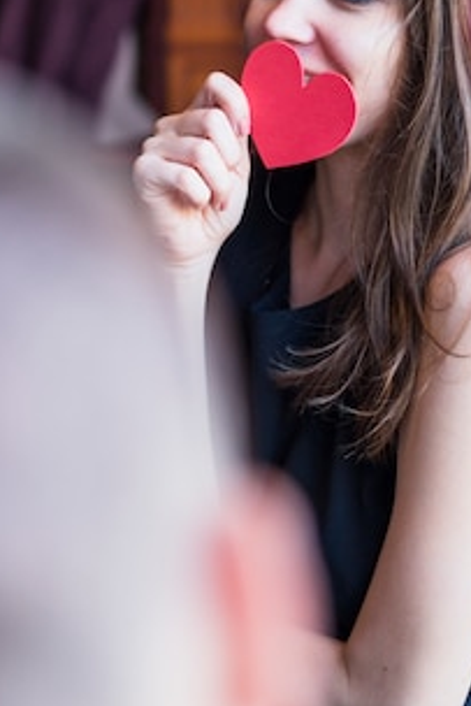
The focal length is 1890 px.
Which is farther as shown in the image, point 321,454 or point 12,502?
point 321,454

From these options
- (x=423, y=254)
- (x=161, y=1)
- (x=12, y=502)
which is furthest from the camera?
(x=161, y=1)

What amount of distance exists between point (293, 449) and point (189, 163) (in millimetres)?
240

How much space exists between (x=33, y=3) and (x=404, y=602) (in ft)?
4.50

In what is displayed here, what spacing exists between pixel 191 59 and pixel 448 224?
42.0 inches

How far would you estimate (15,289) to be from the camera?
1.49ft

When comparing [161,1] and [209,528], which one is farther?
[161,1]

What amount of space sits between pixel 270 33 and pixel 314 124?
9 cm

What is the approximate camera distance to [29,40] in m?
2.45

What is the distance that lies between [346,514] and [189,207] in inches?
10.3

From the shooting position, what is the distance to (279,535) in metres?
0.51

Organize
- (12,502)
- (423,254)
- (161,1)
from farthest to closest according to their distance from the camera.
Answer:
(161,1), (423,254), (12,502)

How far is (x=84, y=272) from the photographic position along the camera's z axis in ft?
1.52

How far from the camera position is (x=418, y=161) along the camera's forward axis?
140 cm

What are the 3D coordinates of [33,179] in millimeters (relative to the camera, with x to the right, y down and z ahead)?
(-50, -43, 471)

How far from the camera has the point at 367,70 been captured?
1412mm

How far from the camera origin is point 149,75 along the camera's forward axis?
250 centimetres

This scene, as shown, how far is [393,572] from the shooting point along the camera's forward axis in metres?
1.29

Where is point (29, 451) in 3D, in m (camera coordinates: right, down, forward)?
(-0.05, 0.02, 0.45)

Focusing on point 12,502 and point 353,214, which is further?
point 353,214

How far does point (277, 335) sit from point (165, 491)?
41.4 inches

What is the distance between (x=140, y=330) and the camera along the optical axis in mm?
470

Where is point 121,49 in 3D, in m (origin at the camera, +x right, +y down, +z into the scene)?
(-0.15, -0.39, 2.45)
